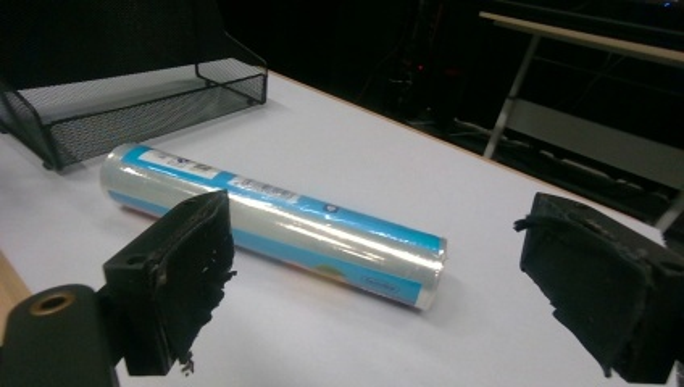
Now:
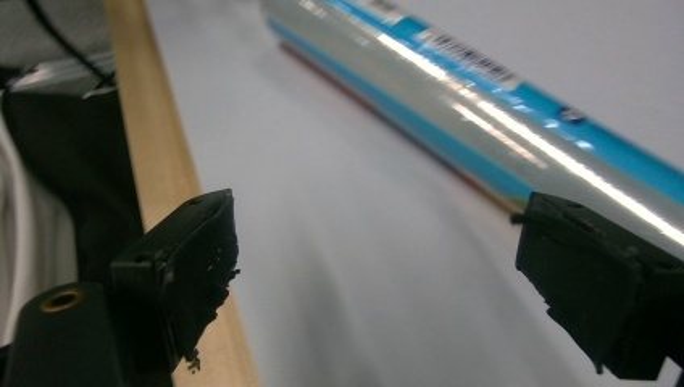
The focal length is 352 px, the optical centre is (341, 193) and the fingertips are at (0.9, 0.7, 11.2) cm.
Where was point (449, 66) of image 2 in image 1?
[255, 196]
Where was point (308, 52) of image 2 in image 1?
[150, 208]
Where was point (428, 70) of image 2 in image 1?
[242, 201]
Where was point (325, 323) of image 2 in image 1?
out of view
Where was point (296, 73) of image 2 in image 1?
[141, 226]
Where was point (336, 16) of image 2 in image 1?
[169, 179]
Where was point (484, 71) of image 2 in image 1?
[277, 195]
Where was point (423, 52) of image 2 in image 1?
[236, 191]
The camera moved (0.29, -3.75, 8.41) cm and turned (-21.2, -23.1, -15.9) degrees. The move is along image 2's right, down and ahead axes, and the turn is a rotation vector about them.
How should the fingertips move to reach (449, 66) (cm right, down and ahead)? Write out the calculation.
In image 1: (255, 196)
Lens distortion: small
Without the rotation = (255, 196) rotated by (21.2, 23.1, 15.9) degrees = (420, 55)
Shift in x = 420 - 449 = -29 px
Pixels from centre = 420 - 341 = 79 px
Depth = (focal length * move right - pixels from centre * move ahead) / shift = (352 * 0.29 - 79 * 8.41) / (-29) = (102.08 - 664.39) / (-29) = -562.31 / (-29) = 19.4 cm
Right of the camera = (x - centre x) * depth / focal length = (449 - 341) * 19.4 / 352 = 6.0 cm
Down from the camera = (y - centre y) * depth / focal length = (66 - 193) * 19.4 / 352 = -7.0 cm
From the fingertips = (right, down, depth) - fingertips = (6.0, -7.0, 19.4) - (0.9, 0.7, 11.2) = (5.1, -7.7, 8.2) cm
Between the fingers? no
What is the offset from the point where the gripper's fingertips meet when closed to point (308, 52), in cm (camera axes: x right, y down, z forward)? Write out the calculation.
In image 1: (150, 208)
Lens distortion: small, but the point shifts too little to triangulate reliably
Estimated depth ~ 24.0 cm
Right of the camera = (x - centre x) * depth / focal length = (308 - 341) * 24.0 / 352 = -2.2 cm
Down from the camera = (y - centre y) * depth / focal length = (52 - 193) * 24.0 / 352 = -9.6 cm
From the fingertips = (right, down, depth) - fingertips = (-2.2, -9.6, 24.0) - (0.9, 0.7, 11.2) = (-3.1, -10.3, 12.8) cm
Between the fingers? no
